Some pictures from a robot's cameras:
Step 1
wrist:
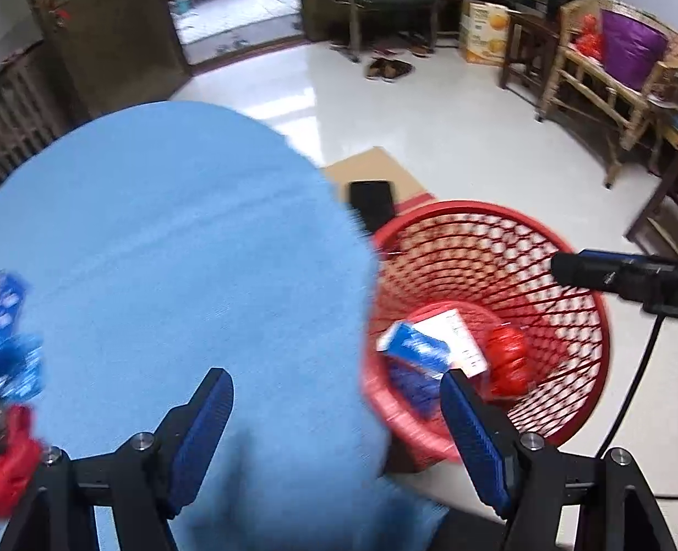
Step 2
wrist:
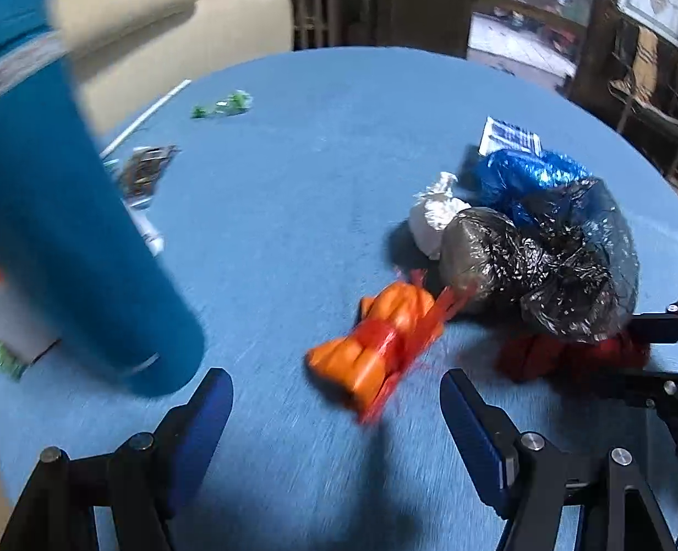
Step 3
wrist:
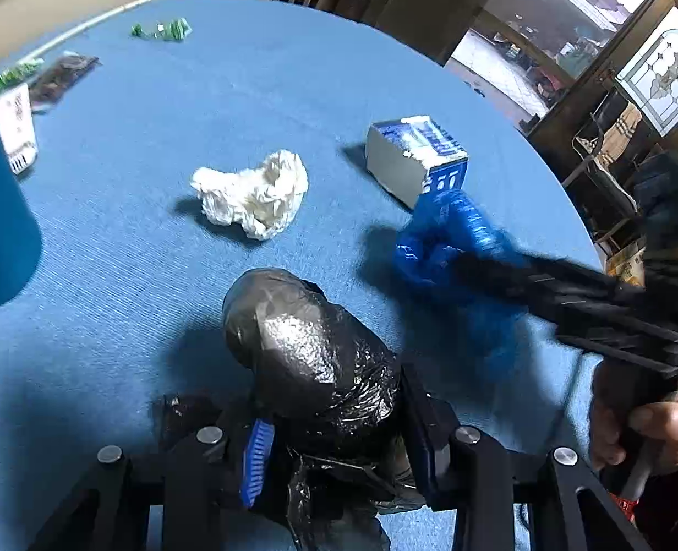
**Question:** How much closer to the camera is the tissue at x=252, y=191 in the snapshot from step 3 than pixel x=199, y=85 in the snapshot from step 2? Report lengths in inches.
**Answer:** 11.2

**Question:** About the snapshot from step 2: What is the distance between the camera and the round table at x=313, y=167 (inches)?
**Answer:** 11.5

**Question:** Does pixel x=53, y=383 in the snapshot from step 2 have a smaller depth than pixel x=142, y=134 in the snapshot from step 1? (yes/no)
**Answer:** Yes

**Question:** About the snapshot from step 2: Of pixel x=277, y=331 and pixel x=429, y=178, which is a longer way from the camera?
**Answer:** pixel x=429, y=178

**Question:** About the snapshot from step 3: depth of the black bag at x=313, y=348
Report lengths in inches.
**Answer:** 3.6

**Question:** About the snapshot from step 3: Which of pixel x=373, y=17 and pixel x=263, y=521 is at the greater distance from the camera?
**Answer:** pixel x=373, y=17

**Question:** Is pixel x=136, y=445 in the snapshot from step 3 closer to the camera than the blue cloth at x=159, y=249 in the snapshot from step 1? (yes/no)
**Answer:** Yes

